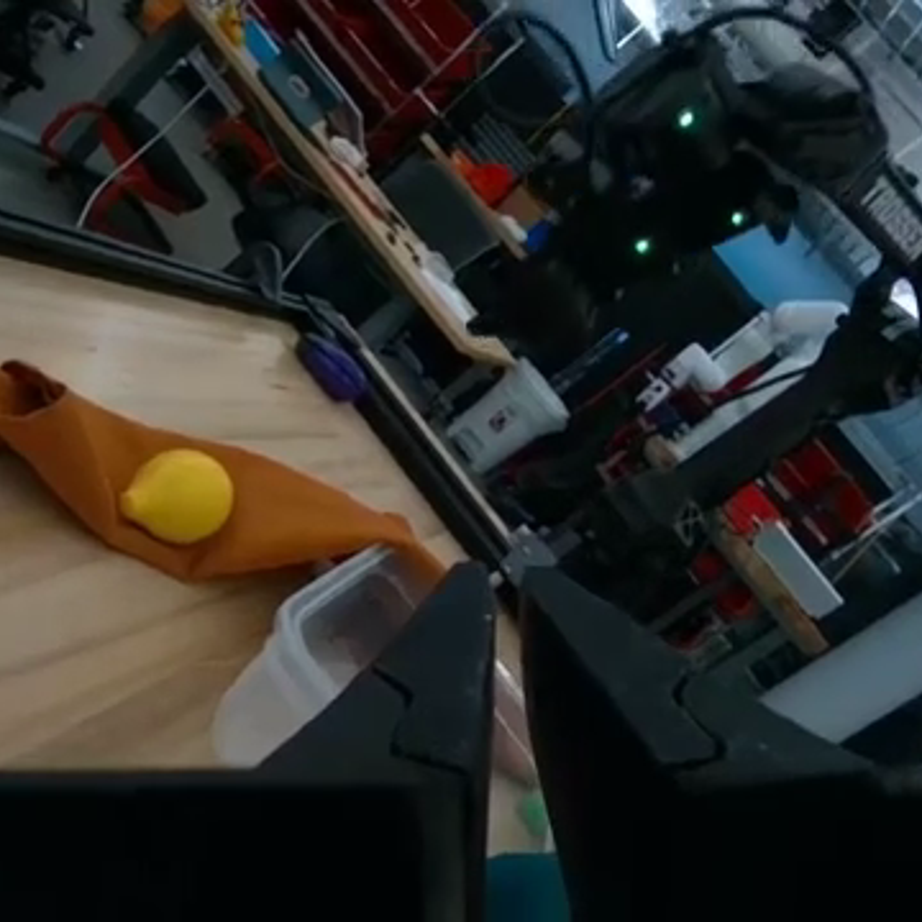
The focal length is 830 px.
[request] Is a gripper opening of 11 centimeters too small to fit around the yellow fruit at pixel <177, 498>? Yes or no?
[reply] No
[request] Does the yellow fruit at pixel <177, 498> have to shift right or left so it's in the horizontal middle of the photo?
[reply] Right
